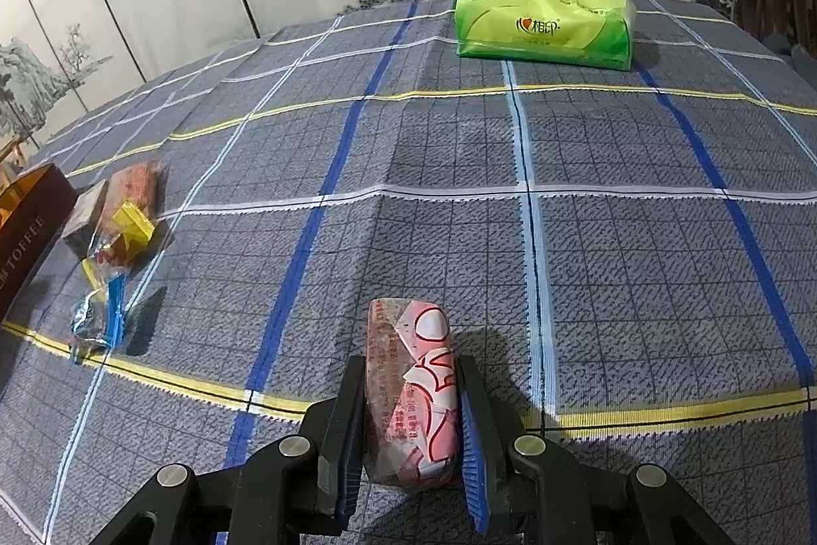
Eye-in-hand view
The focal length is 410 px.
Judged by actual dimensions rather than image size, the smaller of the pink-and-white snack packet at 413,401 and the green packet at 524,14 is the pink-and-white snack packet.
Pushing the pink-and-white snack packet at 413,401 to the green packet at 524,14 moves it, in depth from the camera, farther
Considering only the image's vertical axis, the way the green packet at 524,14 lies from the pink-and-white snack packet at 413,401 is up.
